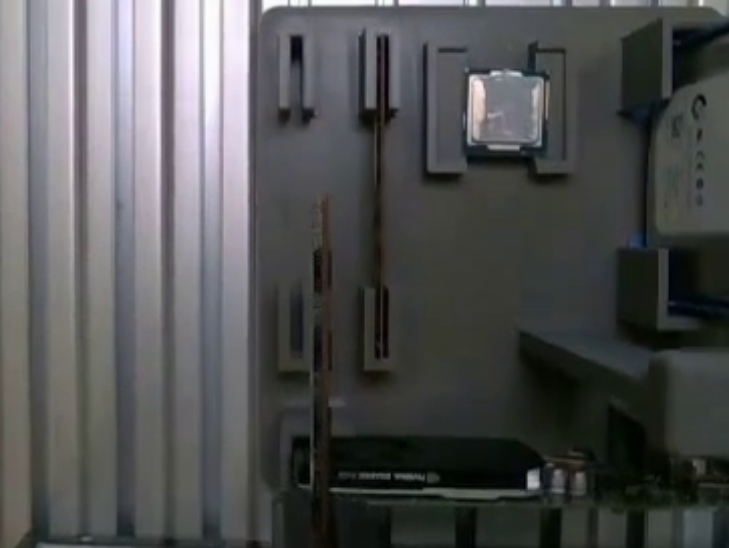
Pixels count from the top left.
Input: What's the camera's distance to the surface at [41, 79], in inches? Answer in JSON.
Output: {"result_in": 13.5}
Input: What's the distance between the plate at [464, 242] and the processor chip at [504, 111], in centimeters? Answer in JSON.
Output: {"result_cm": 5.9}
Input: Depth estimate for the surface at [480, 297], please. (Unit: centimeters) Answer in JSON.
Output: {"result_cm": 36.3}
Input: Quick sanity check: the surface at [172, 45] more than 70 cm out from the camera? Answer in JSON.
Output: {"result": false}
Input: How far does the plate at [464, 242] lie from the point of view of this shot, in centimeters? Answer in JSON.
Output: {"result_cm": 36.1}
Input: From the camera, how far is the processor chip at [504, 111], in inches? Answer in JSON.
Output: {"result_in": 13.7}
